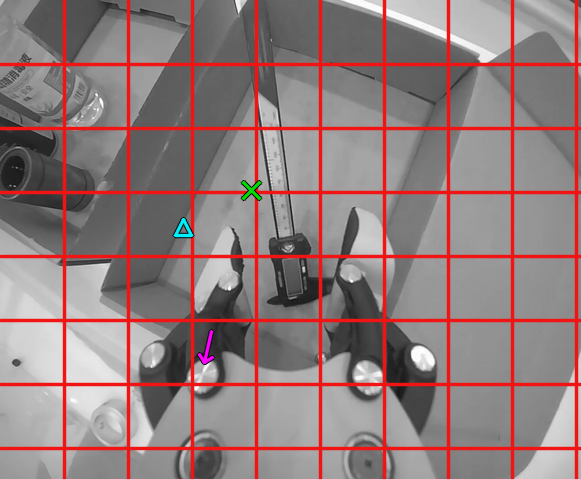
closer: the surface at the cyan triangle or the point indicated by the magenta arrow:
the point indicated by the magenta arrow
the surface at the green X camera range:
23.5 cm
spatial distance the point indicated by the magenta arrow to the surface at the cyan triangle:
20.2 cm
